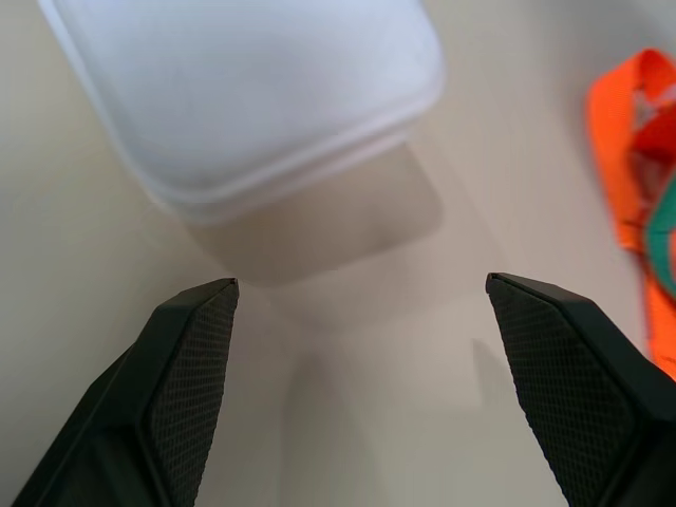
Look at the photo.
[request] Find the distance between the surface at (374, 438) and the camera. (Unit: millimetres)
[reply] 120 mm
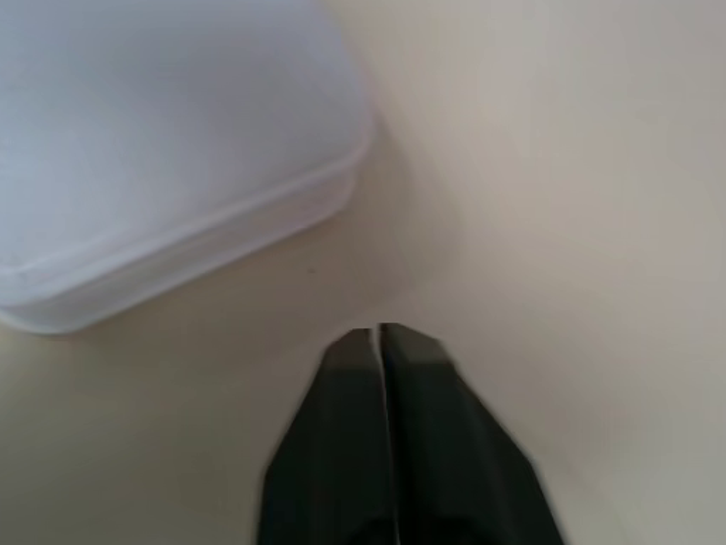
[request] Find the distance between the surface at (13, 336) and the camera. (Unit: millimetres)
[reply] 101 mm
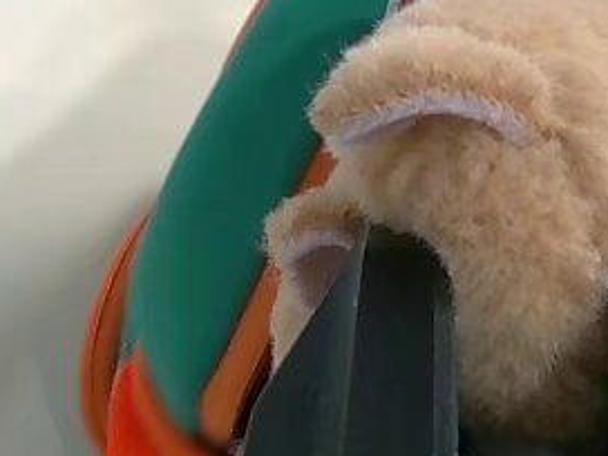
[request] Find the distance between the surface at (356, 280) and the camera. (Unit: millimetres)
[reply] 74 mm
